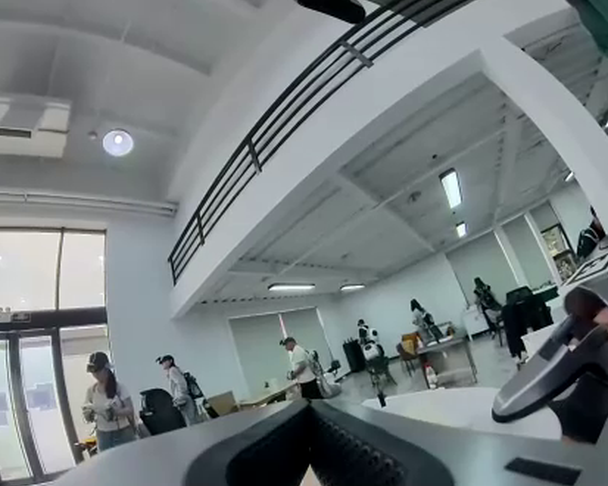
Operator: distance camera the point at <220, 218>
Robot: About 2767 mm.
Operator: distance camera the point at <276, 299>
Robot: About 5735 mm.
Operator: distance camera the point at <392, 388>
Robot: About 3569 mm.
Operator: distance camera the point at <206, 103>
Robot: About 3510 mm.
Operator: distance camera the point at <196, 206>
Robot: About 3727 mm.
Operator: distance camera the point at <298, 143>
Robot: About 1927 mm.
